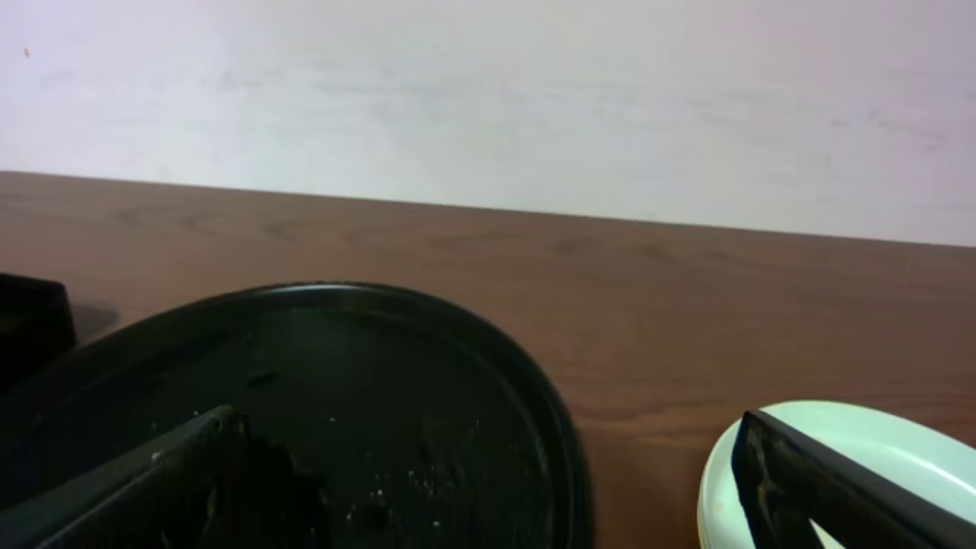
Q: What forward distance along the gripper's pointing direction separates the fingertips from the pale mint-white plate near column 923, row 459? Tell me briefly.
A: Roughly 5.4 inches ahead of the tips.
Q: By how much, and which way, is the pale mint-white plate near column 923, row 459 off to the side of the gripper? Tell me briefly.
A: Maybe 9.7 inches right.
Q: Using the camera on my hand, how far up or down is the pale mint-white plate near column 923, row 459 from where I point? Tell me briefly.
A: Just 5.5 inches down.
